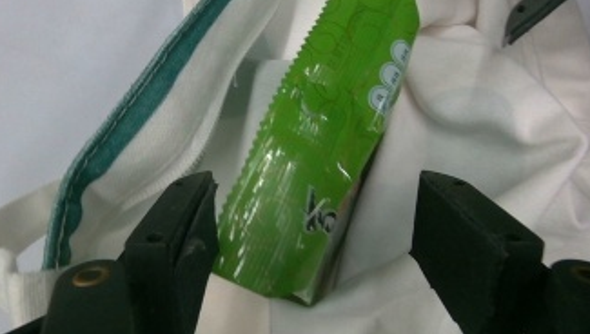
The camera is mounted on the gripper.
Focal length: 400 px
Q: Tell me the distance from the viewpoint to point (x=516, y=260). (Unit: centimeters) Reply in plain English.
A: Measured from the camera, point (x=516, y=260) is 6.9 centimeters away.
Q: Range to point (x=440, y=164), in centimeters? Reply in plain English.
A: The range from the camera to point (x=440, y=164) is 22.0 centimeters.
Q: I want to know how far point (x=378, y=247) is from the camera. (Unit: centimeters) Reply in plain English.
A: Measured from the camera, point (x=378, y=247) is 21.1 centimeters away.
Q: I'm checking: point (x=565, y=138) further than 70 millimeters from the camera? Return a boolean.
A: True
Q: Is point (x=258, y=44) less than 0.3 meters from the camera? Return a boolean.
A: True
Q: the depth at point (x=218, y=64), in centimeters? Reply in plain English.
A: The distance between the lens and point (x=218, y=64) is 13.3 centimeters.
